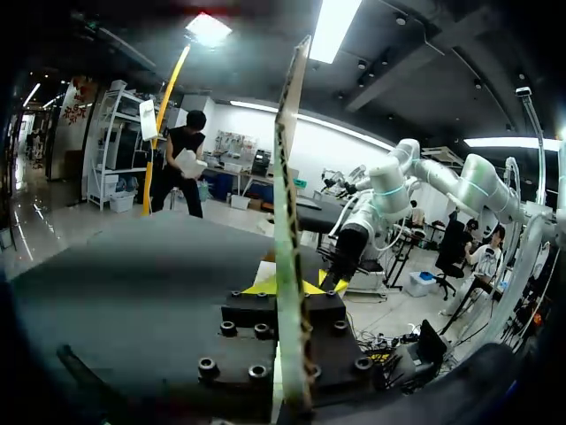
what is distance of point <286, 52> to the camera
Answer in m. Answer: About 2.55 m
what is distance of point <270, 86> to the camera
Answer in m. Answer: About 4.09 m
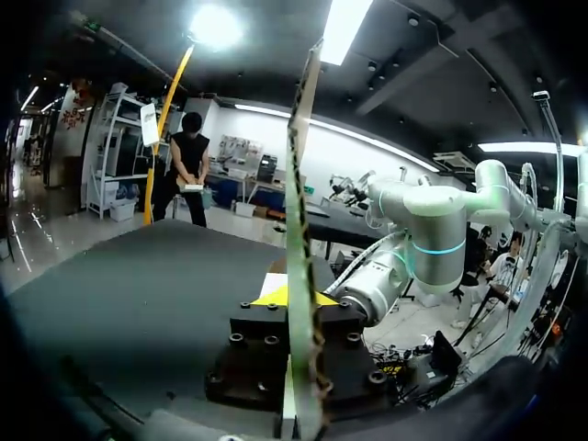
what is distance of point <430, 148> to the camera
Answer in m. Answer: About 4.45 m
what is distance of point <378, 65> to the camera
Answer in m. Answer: About 2.32 m
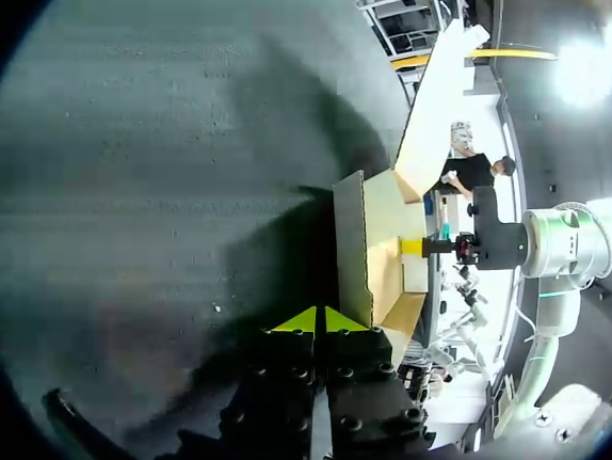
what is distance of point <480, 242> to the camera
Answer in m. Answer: About 0.22 m
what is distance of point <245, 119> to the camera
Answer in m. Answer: About 0.09 m
